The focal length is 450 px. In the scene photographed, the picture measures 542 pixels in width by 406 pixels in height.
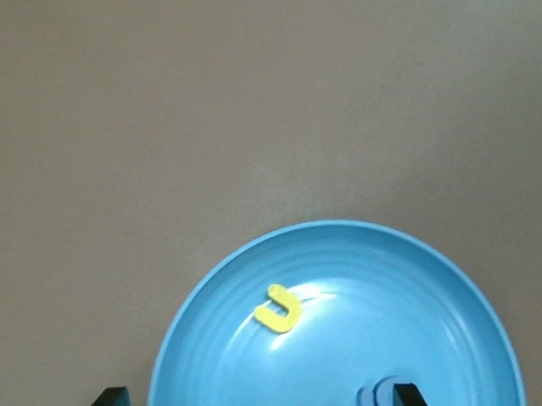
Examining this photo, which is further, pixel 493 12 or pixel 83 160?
pixel 493 12

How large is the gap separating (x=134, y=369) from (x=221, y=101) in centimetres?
17.3

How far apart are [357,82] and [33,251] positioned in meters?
0.23

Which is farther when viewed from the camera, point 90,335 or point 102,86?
point 102,86

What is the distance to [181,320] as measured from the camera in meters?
0.23

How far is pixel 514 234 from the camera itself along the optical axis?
0.28 m

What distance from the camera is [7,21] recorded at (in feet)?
1.00

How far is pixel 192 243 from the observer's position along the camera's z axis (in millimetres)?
268

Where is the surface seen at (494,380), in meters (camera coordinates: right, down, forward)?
(0.125, 0.099, 0.236)

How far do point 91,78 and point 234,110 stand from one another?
0.09 m

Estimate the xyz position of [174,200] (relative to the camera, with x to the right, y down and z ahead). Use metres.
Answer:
(-0.059, -0.001, 0.275)

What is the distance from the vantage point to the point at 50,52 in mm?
301

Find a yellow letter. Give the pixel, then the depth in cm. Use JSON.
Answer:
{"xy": [291, 315], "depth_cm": 24.7}

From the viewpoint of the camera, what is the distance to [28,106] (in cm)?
28.8

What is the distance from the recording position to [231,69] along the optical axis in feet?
1.00

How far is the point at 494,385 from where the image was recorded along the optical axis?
0.24 metres

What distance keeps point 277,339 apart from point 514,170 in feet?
0.65

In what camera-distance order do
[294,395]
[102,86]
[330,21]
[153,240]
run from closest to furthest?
1. [294,395]
2. [153,240]
3. [102,86]
4. [330,21]
